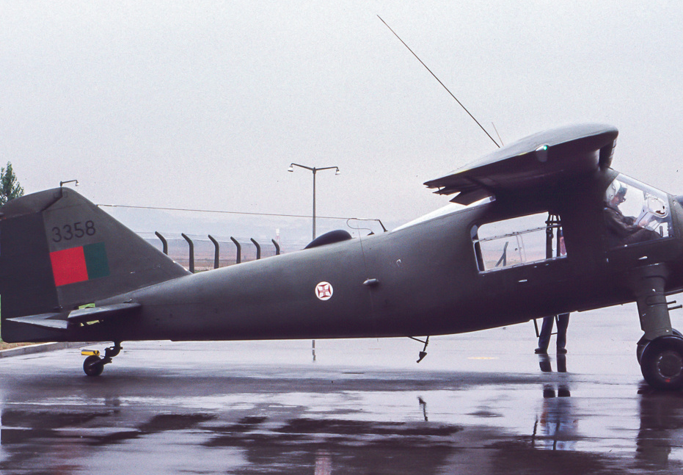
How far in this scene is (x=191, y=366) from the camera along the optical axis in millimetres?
15889

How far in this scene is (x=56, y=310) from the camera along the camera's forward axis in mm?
14718

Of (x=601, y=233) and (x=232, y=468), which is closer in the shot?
(x=232, y=468)

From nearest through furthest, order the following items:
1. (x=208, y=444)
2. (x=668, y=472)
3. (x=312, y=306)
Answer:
(x=668, y=472) → (x=208, y=444) → (x=312, y=306)

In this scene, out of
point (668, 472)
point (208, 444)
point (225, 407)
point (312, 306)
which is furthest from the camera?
point (312, 306)

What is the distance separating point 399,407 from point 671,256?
4.46 m

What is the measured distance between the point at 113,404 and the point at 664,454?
6643 millimetres

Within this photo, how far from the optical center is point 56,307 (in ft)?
48.3

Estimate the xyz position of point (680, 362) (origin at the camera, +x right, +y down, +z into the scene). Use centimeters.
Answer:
(435, 160, 1168)

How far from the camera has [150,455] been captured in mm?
8184

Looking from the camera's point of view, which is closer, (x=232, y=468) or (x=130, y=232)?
(x=232, y=468)

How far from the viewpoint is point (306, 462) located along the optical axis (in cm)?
779

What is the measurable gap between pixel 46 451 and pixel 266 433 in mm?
2015

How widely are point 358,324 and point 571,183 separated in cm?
357

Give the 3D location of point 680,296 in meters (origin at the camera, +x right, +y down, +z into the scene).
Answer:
(16.30, 2.80, 43.94)

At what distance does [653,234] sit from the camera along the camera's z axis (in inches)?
489

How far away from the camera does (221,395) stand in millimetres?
12219

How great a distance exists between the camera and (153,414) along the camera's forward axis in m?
10.6

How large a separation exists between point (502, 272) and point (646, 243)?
6.51ft

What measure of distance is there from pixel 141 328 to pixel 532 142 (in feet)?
21.2

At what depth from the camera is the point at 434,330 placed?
13353 mm

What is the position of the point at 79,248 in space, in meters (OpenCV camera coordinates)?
(-3.99, 0.18, 14.77)

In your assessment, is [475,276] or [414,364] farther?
[414,364]
